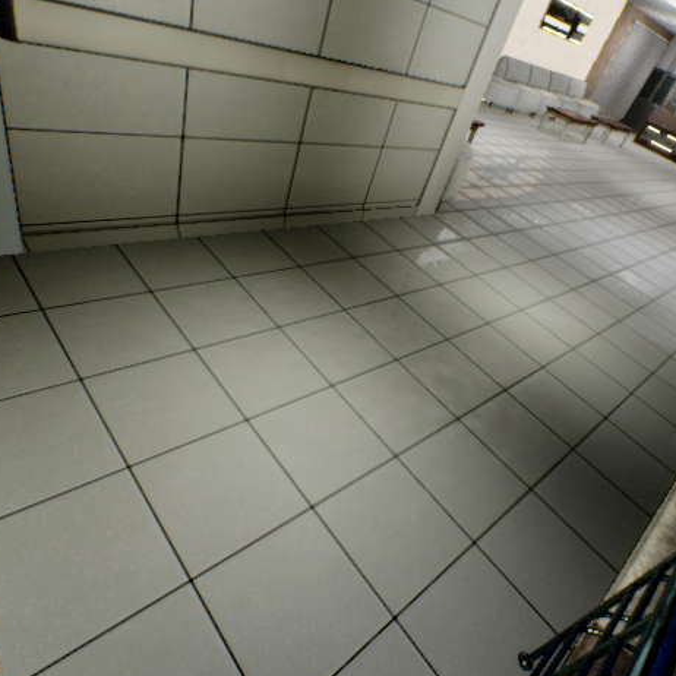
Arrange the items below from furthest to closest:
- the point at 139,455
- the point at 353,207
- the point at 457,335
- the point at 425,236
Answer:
1. the point at 425,236
2. the point at 353,207
3. the point at 457,335
4. the point at 139,455

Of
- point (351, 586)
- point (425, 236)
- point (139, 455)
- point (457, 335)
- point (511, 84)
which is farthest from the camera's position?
point (511, 84)

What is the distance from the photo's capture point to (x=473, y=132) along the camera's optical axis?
21.6 ft

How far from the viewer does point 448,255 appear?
13.4 feet

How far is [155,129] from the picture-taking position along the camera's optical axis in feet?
8.59

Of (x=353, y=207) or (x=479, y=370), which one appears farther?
(x=353, y=207)

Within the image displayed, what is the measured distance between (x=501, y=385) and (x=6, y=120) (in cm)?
285

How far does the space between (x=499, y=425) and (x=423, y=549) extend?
3.15 ft

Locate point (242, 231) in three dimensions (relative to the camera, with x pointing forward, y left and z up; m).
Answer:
(3.40, 0.66, 0.75)

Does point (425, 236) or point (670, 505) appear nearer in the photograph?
point (670, 505)

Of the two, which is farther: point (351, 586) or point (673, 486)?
point (673, 486)

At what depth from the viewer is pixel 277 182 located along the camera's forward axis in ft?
10.9

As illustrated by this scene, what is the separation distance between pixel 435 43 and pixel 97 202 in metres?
2.56

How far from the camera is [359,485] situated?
2.02 meters

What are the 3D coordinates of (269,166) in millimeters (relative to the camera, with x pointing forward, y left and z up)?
(3204, 443, 1156)

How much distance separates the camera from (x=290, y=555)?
172 cm

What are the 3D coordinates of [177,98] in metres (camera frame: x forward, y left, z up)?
(2.58, 0.84, 1.28)

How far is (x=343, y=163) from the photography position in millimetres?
3583

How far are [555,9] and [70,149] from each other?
13436 mm

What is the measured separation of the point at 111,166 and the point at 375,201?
2.15m

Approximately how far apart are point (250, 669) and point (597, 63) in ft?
59.7

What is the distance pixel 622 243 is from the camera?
5.89m

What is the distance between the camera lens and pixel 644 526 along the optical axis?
2251 millimetres
